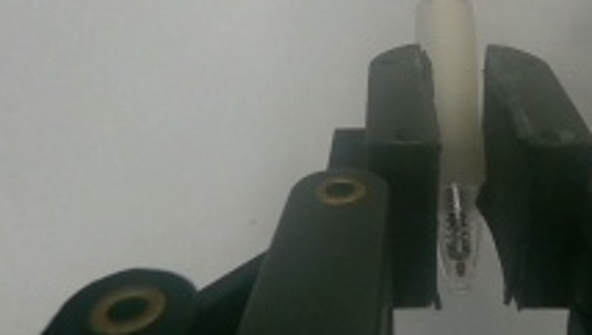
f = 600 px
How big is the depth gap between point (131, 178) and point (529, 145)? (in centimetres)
9.1 cm farther.

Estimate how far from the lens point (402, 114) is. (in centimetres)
About 8.6 cm.

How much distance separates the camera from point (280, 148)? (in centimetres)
The camera is 15.9 cm from point (280, 148).

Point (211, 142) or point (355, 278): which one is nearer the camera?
Point (355, 278) sits closer.

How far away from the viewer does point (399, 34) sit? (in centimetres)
That's 16.5 cm.

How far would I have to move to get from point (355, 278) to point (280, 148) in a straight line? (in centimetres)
Around 9.9 cm, point to point.

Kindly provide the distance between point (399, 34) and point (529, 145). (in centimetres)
That's roughly 9.8 cm.

